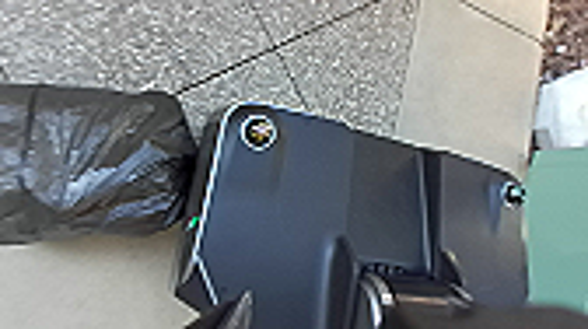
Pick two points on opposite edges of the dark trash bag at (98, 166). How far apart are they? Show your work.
Physical size ≈ 21.5 cm
Opposite edges: (98, 92), (98, 229)
Apparent size = 229 - 92 = 137 px
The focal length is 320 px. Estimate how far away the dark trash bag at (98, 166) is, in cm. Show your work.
Depth = focal length * physical size / apparent size = 320 * 21.5 / 137 = 50.2 cm
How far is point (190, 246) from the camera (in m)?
0.45
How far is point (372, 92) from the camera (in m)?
0.92
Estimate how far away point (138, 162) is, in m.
0.49
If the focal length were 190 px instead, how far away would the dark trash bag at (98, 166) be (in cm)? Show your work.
Depth = focal length * physical size / apparent size = 190 * 21.5 / 137 = 29.8 cm
